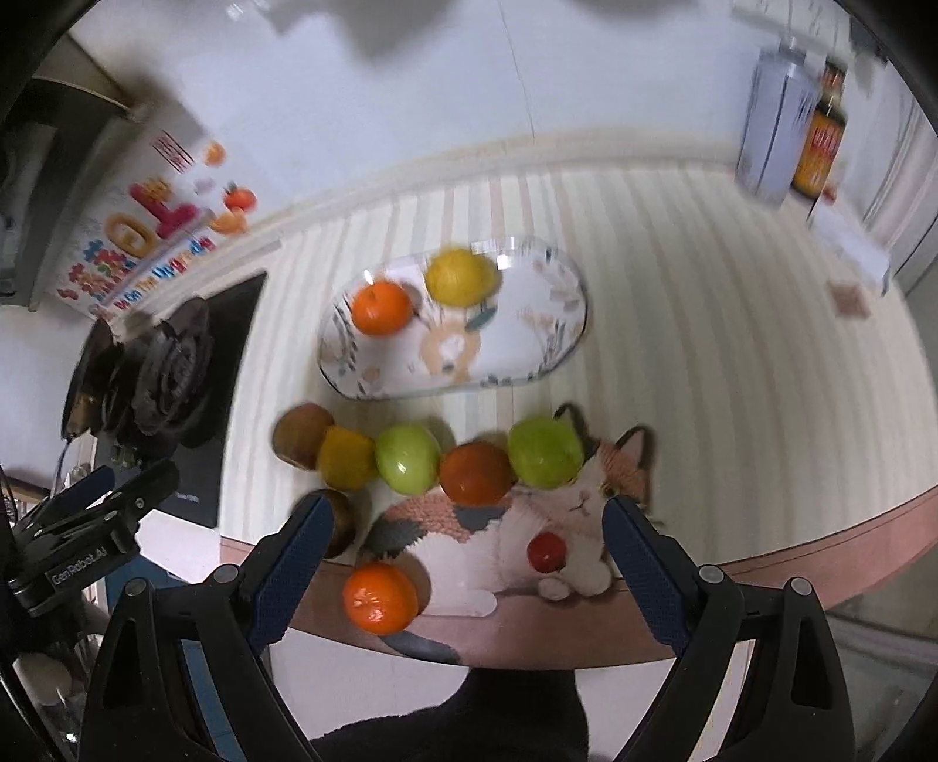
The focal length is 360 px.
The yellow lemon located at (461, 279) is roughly 63 mm across.
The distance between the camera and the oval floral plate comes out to 329 mm.
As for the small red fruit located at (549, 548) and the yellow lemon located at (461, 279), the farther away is the yellow lemon.
